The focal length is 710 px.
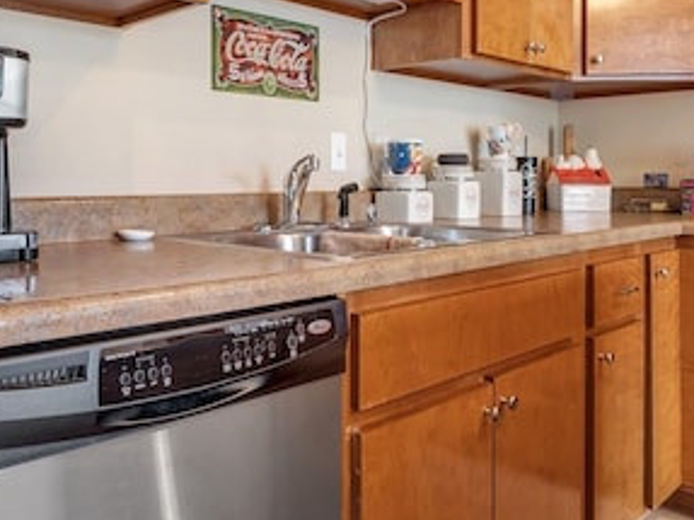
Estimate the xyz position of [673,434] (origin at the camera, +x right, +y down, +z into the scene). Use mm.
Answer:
(950, 504, 2453)

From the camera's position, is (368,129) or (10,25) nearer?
(10,25)

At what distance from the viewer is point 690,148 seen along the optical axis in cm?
301

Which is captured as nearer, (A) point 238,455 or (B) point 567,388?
(A) point 238,455

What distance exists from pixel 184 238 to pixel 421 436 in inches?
26.1

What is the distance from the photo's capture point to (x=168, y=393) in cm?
89

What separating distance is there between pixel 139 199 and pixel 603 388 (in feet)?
4.20

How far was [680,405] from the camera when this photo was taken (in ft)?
8.14

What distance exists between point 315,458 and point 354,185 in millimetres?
1066

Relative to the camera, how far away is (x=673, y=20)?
8.64ft

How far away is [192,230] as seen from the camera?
1693 millimetres

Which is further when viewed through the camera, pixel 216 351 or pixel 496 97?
pixel 496 97

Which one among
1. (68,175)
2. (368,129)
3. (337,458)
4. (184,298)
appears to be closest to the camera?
(184,298)

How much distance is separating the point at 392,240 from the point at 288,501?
79cm

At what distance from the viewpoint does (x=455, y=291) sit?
56.4 inches

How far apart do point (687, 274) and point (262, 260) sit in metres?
1.71

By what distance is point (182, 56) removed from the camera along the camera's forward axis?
1.65 meters

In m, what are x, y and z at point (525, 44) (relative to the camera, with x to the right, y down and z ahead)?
(0.55, -0.70, 2.34)

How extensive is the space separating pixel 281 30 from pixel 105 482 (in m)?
1.38

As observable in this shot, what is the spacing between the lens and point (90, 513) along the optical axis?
84 cm

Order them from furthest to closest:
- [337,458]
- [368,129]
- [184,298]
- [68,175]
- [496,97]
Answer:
1. [496,97]
2. [368,129]
3. [68,175]
4. [337,458]
5. [184,298]

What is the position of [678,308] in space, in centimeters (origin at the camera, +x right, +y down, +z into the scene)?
(99, 13, 245)

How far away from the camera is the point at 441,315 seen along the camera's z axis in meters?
1.39
